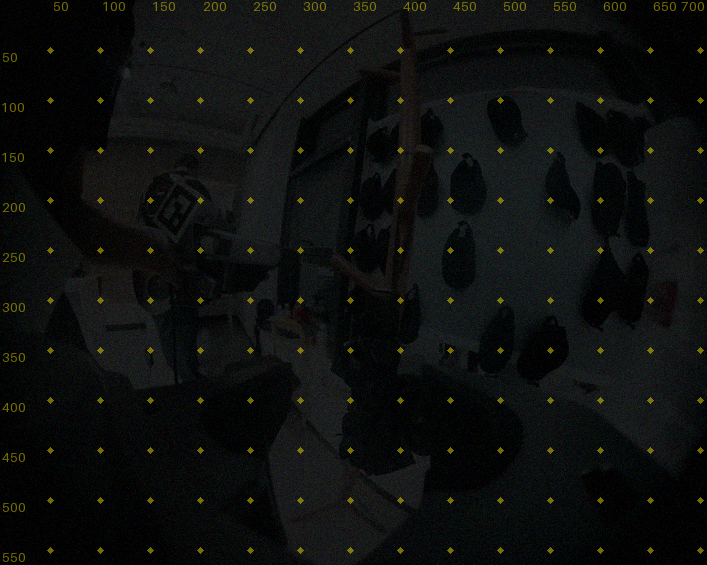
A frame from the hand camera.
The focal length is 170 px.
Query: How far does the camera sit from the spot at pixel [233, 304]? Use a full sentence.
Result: The estimated depth of the spot at pixel [233, 304] from the camera is 6.9 ft.
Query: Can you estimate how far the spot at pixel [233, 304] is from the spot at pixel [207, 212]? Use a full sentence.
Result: The 3D distance between the spot at pixel [207, 212] and the spot at pixel [233, 304] comes to 8.2 ft.
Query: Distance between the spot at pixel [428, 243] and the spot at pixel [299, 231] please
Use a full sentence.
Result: The 3D distance between the spot at pixel [428, 243] and the spot at pixel [299, 231] comes to 3.7 ft.
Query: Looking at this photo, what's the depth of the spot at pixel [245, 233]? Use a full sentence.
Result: The spot at pixel [245, 233] has a depth from the camera of 5.6 ft.
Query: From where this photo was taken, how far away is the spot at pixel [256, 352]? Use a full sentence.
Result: From the lens, the spot at pixel [256, 352] is about 4.6 ft away.
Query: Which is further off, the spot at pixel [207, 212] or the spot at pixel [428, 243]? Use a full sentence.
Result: Between the spot at pixel [207, 212] and the spot at pixel [428, 243], the one lying at greater depth is the spot at pixel [428, 243].
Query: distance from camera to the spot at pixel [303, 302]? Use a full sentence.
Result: The distance from the camera to the spot at pixel [303, 302] is 5.2 ft.
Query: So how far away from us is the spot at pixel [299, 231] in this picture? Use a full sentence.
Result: The distance from the camera to the spot at pixel [299, 231] comes out to 4.7 ft.
